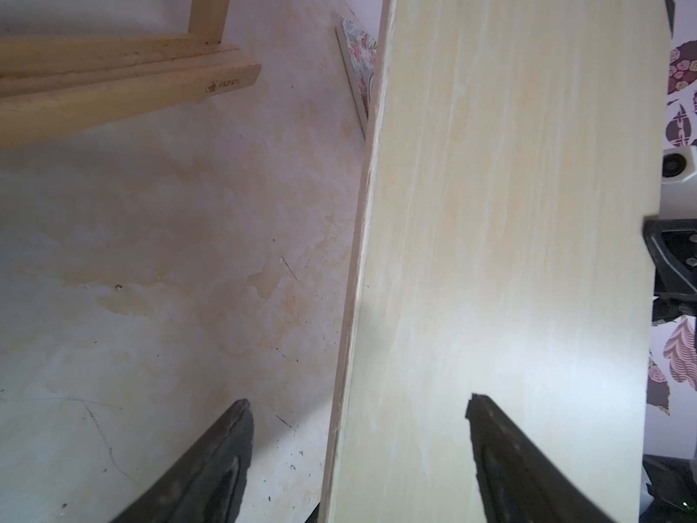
Operator: Estimate the distance from the camera to point (64, 226).
[A] 6.6 inches
[B] 10.6 inches
Robot: [A]
Operator: Let me know whether point (74, 178) is farther from the camera than 15 inches.
[A] Yes
[B] No
Robot: [B]
Operator: Please tell me whether point (303, 92) or point (565, 439) is farther from the camera.
[A] point (565, 439)
[B] point (303, 92)
Robot: [B]
